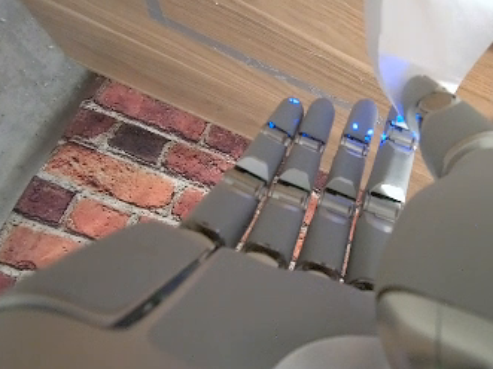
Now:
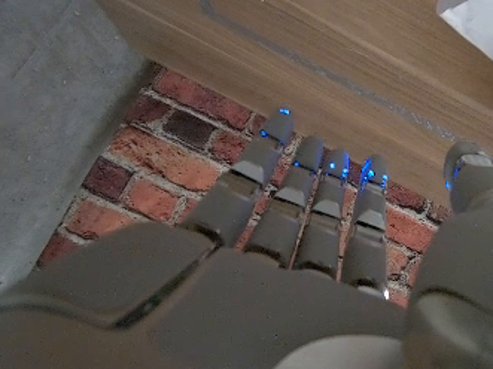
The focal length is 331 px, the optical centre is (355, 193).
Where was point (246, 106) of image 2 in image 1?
[201, 117]
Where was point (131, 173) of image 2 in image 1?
[73, 193]
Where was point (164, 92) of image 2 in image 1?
[108, 105]
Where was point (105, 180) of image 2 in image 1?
[42, 203]
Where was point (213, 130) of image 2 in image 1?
[166, 142]
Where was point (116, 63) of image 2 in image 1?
[52, 74]
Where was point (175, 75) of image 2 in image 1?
[120, 86]
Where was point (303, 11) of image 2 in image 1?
[259, 13]
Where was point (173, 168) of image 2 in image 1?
[122, 185]
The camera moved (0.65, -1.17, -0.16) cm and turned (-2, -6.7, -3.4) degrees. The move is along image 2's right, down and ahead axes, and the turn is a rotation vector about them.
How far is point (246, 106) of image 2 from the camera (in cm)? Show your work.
In image 1: (201, 117)
Lens distortion: small, but non-square pixels can throw off triangulation
Depth by eye ≈ 65.2 cm
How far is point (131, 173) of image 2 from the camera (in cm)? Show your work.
In image 1: (73, 193)
Lens distortion: small
With the camera's turn undone = (73, 193) rotated by (2, 6.7, 3.4) degrees = (134, 168)
Shift in y = 168 - 173 = -5 px, too small to triangulate
Depth by eye ≈ 59.8 cm
